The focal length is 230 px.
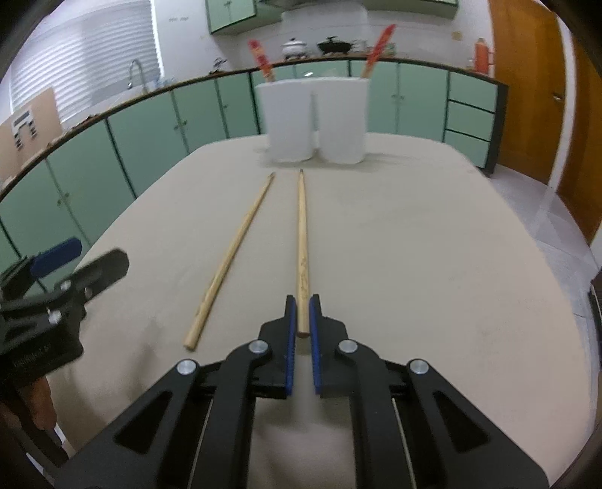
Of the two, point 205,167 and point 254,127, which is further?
point 254,127

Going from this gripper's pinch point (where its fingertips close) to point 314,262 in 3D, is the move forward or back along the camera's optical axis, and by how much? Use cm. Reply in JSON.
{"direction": "forward", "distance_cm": 4.9}

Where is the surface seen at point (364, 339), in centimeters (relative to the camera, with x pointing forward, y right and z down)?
(12.7, 3.7, 5.6)

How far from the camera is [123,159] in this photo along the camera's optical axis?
100.3cm

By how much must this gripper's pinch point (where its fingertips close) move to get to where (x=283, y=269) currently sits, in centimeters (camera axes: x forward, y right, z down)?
(4.7, -1.6, -1.9)

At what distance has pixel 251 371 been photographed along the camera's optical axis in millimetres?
67

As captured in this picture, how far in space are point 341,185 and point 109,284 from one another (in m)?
0.247

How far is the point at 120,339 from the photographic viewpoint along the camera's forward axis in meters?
0.132

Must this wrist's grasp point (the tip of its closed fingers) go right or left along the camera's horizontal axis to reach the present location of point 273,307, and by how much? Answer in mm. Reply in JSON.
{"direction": "left", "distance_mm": 21}

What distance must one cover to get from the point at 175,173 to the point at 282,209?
275 mm

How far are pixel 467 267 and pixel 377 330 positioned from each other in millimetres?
99

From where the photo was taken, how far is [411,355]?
11.4cm

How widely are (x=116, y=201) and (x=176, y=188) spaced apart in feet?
3.935

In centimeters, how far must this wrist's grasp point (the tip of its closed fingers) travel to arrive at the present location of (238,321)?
4.8

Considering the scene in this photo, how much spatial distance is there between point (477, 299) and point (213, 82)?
1.981 m

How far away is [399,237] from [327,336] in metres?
0.134

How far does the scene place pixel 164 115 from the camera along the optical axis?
1121mm

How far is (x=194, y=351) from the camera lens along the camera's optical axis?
128mm

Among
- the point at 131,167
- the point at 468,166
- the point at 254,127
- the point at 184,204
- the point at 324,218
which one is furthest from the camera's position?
the point at 254,127

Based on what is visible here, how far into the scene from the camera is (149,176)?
1.210 metres

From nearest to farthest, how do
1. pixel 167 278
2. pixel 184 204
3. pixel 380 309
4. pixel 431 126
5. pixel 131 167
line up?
pixel 380 309 → pixel 167 278 → pixel 184 204 → pixel 131 167 → pixel 431 126

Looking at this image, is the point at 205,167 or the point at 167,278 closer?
the point at 167,278

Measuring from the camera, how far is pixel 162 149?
1.214m

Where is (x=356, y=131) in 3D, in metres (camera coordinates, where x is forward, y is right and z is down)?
(0.278, 0.073, -0.154)

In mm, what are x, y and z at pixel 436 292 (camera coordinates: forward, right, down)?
(144, 97, 33)

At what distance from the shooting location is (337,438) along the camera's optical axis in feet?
0.280

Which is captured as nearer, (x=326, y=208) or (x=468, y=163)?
(x=326, y=208)
